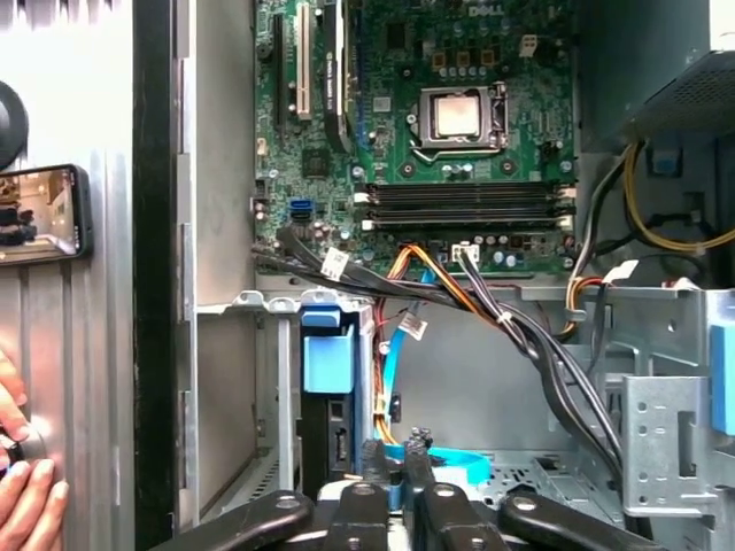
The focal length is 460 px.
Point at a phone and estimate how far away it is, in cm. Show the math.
Pixel: (44, 201)
Endpoints: (40, 167), (47, 261)
Apparent span = √((47 − 40)² + (261 − 167)²) = 94 px
Real span ≈ 7.9 cm
Distance from the camera = focal length × real span / apparent span = 460 × 7.9 / 94 = 38.7 cm
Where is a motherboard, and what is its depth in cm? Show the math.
Pixel: (417, 117)
Endpoints: (257, 138), (573, 138)
Apparent span = 573 − 257 = 316 px
Real span ≈ 24.1 cm
Distance from the camera = focal length × real span / apparent span = 460 × 24.1 / 316 = 35.1 cm
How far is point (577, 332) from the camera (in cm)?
32.0
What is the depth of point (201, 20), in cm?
26.4
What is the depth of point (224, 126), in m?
0.30
